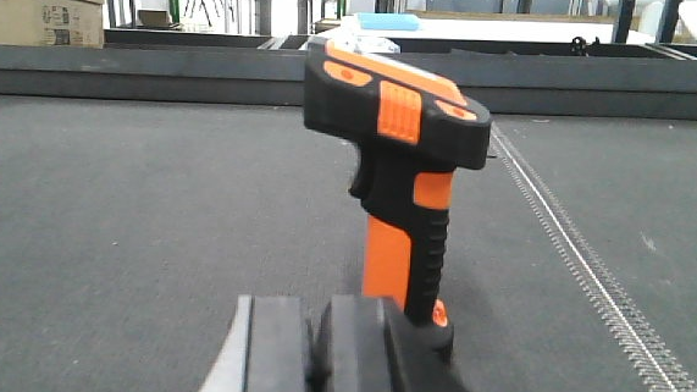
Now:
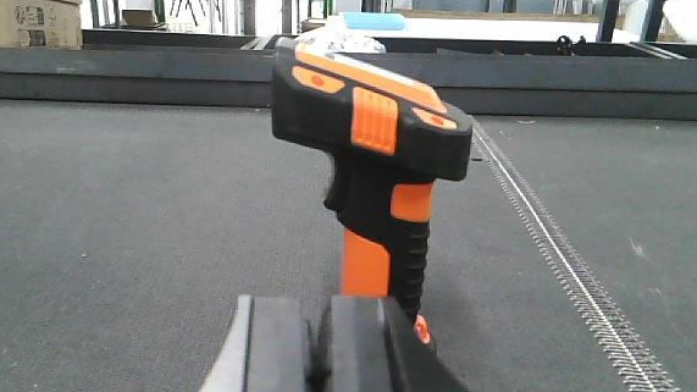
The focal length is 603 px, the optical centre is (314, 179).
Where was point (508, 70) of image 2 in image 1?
[523, 69]
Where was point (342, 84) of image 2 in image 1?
[369, 78]
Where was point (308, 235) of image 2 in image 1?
[328, 226]
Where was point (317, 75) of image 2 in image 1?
[347, 69]
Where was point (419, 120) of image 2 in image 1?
[441, 112]
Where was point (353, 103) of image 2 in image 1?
[380, 95]
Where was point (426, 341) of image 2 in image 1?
[444, 325]
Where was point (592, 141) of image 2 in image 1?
[606, 139]
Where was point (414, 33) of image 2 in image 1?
[428, 34]
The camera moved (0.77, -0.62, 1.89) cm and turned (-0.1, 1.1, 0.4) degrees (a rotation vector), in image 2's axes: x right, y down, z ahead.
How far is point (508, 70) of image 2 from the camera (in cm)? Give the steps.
Same point in image 1: (523, 69)
Lens distortion: small
Corrected for the turn = (523, 69) rotated by (0.1, -1.1, -0.4) degrees = (509, 67)
Shift in y = 67 - 70 = -3 px, too small to triangulate
Depth by eye ~ 86.8 cm
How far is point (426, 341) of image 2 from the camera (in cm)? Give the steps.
Same point in image 1: (444, 325)
Lens distortion: small
Corrected for the turn = (444, 325) rotated by (0.1, -1.1, -0.4) degrees = (433, 322)
Shift in y = 322 - 341 = -19 px
Pixels from centre = 322 - 179 = 143 px
Depth = (focal length * move down - pixels from centre * move ahead) / shift = (603 * (-0.62) - 143 * 1.89) / (-19) = (-373.86 - 270.27) / (-19) = -644.13 / (-19) = 33.9 cm
